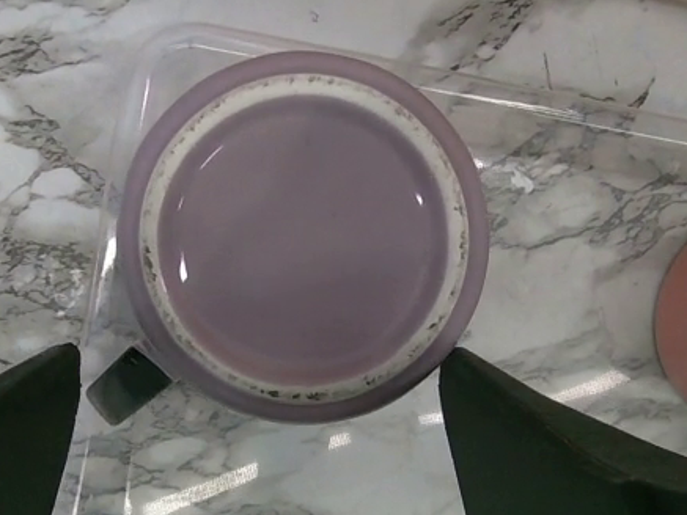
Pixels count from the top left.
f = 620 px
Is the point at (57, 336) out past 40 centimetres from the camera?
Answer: No.
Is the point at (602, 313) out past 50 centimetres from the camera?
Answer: No.
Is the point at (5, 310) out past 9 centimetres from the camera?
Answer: Yes.
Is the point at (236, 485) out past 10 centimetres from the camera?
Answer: Yes.
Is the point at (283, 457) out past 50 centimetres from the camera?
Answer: No.
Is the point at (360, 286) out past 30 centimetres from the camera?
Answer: No.
